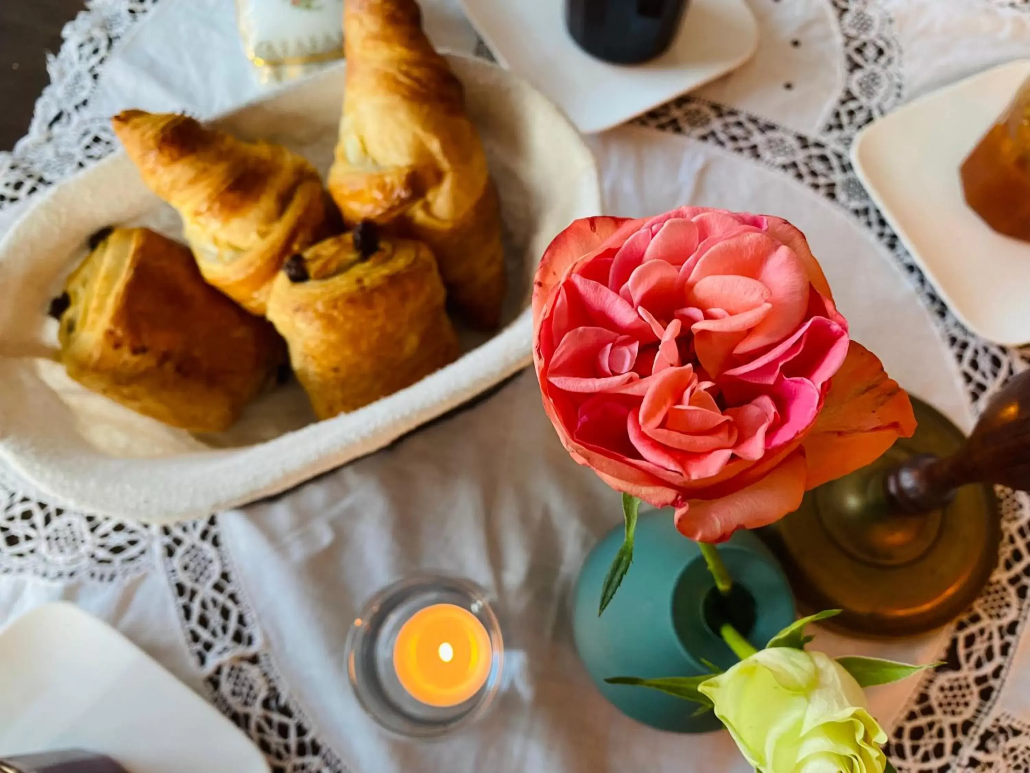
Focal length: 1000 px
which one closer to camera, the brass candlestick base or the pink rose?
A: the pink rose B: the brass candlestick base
A

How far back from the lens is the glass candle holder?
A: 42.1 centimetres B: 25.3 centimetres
A

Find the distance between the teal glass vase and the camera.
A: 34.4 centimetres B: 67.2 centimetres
A

